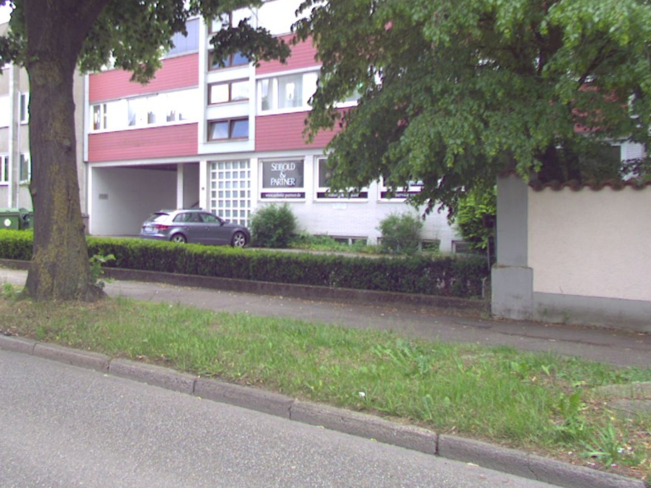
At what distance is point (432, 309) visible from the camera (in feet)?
32.7

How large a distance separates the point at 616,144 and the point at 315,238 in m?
17.3

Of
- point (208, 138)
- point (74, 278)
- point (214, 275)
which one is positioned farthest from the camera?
point (208, 138)

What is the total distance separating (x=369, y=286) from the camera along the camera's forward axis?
10797 mm

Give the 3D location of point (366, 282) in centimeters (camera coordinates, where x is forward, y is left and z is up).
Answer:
(1079, -60, -58)

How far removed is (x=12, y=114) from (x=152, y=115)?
31.7ft

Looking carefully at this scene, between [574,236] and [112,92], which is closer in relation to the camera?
[574,236]

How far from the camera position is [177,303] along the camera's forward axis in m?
9.98

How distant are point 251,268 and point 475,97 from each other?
17.4 feet

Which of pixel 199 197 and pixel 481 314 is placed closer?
pixel 481 314

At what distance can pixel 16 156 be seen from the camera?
1344 inches

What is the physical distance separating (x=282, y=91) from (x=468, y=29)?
1886 cm

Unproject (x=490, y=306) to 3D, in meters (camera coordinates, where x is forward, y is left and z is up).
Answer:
(9.55, -2.17, -0.80)

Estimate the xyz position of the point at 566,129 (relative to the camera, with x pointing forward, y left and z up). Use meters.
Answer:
(7.99, -2.66, 1.27)

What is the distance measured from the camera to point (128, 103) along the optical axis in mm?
30847

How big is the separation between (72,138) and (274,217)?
16.2m

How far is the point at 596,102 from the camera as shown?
8287 mm

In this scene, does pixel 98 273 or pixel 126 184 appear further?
pixel 126 184

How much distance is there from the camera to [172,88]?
2878cm

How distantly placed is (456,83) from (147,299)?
5626 mm

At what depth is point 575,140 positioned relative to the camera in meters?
9.72

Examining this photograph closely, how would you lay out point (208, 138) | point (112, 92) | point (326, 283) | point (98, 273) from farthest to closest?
point (112, 92), point (208, 138), point (326, 283), point (98, 273)

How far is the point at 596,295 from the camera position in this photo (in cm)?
886
